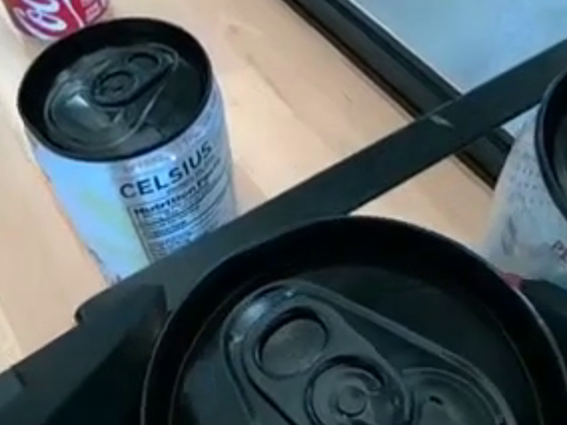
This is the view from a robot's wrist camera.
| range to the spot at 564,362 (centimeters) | 8.7 |
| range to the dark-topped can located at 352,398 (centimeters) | 8.4 |
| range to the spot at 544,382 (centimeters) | 8.6 |
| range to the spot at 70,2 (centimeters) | 40.1 |
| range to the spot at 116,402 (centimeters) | 8.2 |
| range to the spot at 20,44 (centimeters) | 42.9 |
